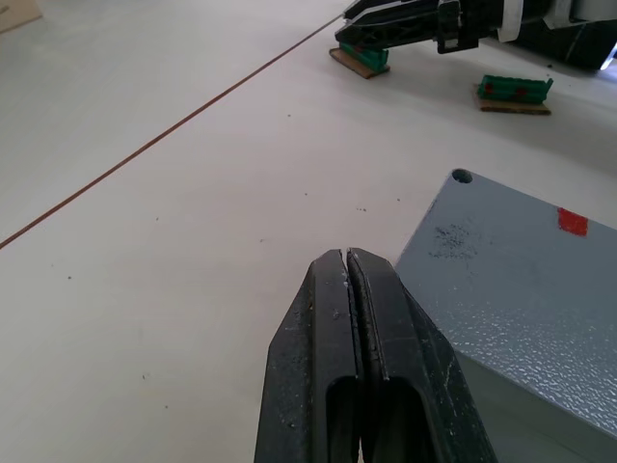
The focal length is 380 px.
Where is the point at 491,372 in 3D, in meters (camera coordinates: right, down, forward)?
(0.047, 0.036, 0.097)

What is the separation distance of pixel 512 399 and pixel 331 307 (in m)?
0.065

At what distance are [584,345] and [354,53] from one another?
0.251m

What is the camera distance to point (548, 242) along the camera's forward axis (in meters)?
0.122

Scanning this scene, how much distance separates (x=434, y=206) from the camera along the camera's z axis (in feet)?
0.432

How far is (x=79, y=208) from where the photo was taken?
0.656ft

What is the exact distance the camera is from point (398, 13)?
25.0cm

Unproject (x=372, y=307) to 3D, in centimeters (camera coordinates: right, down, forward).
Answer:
(1.1, 1.4, 6.9)

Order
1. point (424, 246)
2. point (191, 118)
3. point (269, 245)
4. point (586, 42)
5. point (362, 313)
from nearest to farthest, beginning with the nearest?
1. point (362, 313)
2. point (424, 246)
3. point (269, 245)
4. point (191, 118)
5. point (586, 42)

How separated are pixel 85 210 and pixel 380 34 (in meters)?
0.218

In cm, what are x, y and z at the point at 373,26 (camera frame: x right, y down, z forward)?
(4.4, -13.9, 25.7)

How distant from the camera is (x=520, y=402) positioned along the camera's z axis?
98 millimetres

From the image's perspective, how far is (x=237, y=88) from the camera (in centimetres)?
27.4

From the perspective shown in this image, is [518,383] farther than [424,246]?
No

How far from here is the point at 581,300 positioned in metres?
0.109

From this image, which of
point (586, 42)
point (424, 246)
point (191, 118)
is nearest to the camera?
point (424, 246)

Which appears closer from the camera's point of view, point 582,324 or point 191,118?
point 582,324

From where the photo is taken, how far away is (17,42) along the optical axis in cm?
32.1

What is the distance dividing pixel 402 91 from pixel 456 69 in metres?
0.059

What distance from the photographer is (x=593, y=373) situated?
9.6 centimetres

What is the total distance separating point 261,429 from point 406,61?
0.311m

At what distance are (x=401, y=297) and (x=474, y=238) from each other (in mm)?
63
